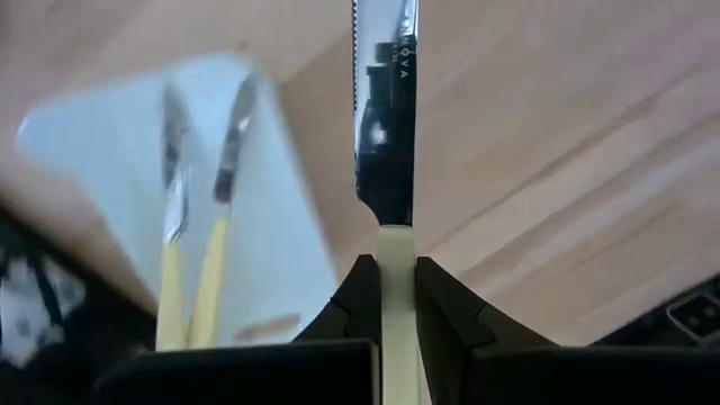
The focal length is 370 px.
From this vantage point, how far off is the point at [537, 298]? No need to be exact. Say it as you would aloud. thirty-eight centimetres
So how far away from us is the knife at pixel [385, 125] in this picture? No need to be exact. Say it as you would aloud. nine centimetres
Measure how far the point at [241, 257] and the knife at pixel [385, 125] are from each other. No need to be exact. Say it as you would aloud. twenty-five centimetres
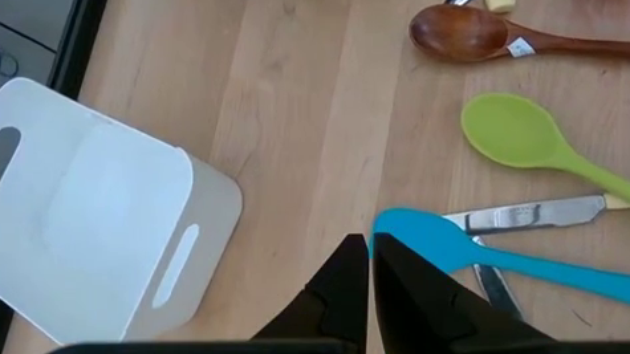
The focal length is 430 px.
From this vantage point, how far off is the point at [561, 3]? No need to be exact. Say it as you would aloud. twenty-eight centimetres
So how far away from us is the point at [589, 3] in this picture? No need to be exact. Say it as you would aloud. twenty-eight centimetres
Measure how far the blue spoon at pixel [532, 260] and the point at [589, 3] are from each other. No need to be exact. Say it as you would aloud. eighteen centimetres
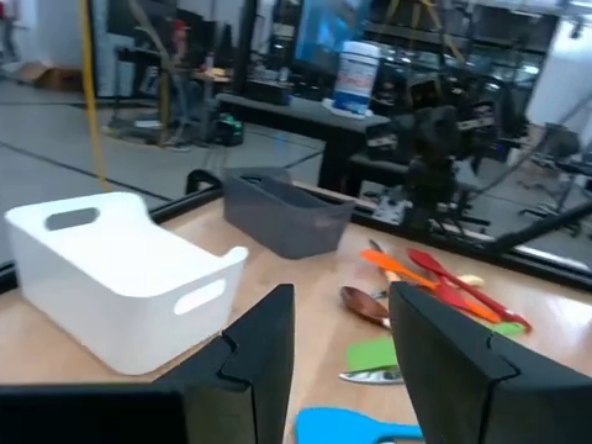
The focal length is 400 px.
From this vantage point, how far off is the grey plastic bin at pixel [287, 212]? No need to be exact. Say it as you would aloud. fifty-four centimetres
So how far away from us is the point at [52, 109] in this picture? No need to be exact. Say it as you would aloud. four hundred ninety-seven centimetres
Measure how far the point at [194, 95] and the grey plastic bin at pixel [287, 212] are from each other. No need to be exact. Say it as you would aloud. four hundred twenty-nine centimetres
